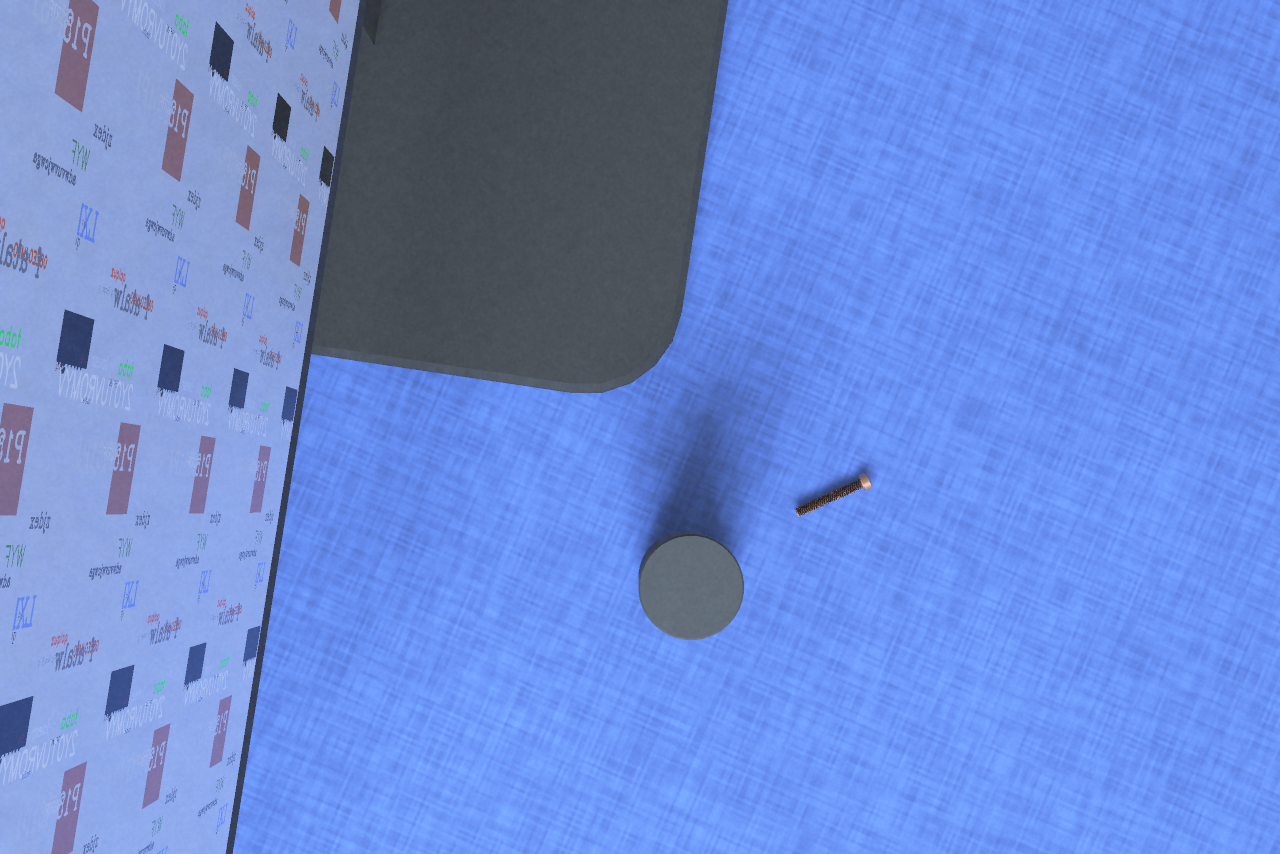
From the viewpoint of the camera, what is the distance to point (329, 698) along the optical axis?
0.51 metres

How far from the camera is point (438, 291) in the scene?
49.9cm

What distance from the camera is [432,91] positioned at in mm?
502

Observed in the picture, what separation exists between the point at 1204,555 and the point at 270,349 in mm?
262

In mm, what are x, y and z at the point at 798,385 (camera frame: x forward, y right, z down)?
(508, 42, -11)

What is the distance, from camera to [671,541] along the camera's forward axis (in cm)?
44.5

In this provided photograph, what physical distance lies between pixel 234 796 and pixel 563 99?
20.1cm

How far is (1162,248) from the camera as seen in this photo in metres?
0.51

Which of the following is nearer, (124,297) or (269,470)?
(124,297)

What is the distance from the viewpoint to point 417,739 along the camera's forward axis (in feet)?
1.65

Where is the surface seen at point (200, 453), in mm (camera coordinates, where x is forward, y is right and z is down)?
(332, -77, 5)

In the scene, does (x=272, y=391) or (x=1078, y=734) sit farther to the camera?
(x=1078, y=734)

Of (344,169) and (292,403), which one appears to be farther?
(344,169)

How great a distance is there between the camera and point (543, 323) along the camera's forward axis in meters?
0.50

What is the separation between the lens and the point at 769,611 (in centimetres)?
50.6

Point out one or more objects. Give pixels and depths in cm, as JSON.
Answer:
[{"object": "bolt", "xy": [835, 495], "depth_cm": 50.4}]

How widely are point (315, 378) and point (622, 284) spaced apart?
8.6 cm

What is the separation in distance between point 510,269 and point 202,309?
187 mm
